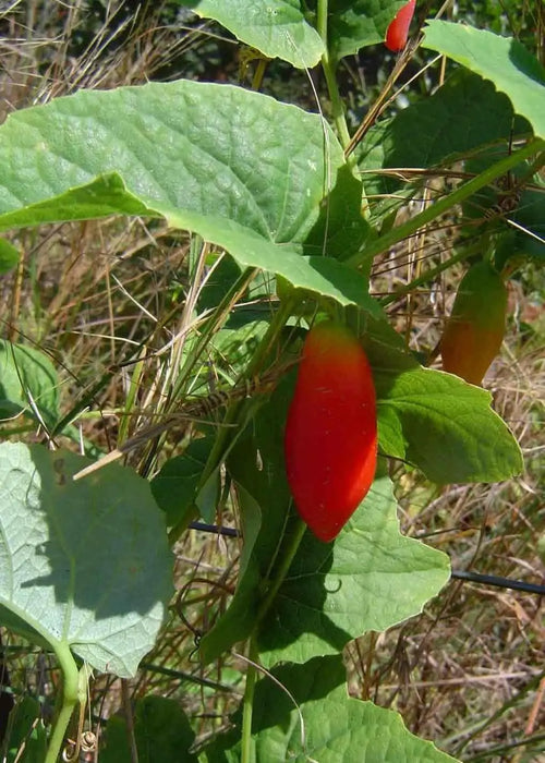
(1) How long is the orange-red fruit at x=330, y=431?
Solution: 5.2 cm.
(2) I'm about to grab the green stem at x=281, y=570. How wide is it?
Solution: 0.4 cm.
(3) Is the orange-red fruit at x=330, y=431's width bigger than 4 cm? Answer yes or no.
Solution: No.
(4) For my lab report, what is the width of the large green leaf at x=317, y=568?
Solution: 6.6 cm.
